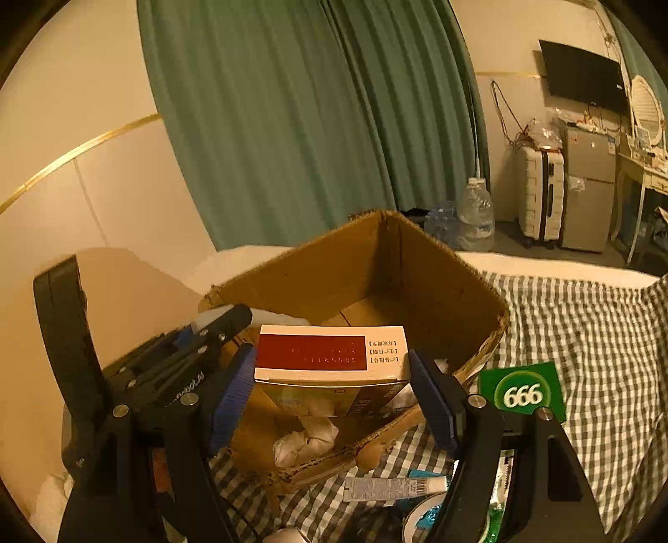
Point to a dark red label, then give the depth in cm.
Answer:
(330, 353), 11.0 cm

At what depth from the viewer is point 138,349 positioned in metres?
0.16

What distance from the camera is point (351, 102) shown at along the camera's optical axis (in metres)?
1.63

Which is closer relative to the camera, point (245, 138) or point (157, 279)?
point (157, 279)

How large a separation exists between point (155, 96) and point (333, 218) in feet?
3.71

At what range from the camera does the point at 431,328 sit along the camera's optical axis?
1.115 ft

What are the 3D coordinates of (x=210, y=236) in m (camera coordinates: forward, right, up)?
(0.855, -0.451, 0.155)

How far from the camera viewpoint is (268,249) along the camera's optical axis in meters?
0.75

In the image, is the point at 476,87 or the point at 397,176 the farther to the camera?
the point at 397,176

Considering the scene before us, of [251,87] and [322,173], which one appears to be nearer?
[251,87]

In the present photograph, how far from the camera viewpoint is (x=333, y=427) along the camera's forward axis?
9.86 inches

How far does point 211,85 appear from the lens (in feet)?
2.38

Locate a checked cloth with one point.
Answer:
[585, 326]

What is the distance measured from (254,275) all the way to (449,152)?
1936 mm

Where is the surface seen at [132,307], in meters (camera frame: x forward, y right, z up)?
(0.341, -0.346, -0.049)

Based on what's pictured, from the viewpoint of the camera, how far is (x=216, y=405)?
0.07 meters

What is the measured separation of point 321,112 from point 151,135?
44.52 inches

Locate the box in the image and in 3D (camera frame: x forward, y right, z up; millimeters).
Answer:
[418,267], at (321, 109, 14)

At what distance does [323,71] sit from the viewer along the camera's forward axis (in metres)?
1.32

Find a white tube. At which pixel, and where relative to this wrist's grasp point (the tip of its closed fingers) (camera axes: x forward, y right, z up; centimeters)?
[393, 487], offset (7.1, 6.1, -18.2)

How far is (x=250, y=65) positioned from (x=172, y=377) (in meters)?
1.31
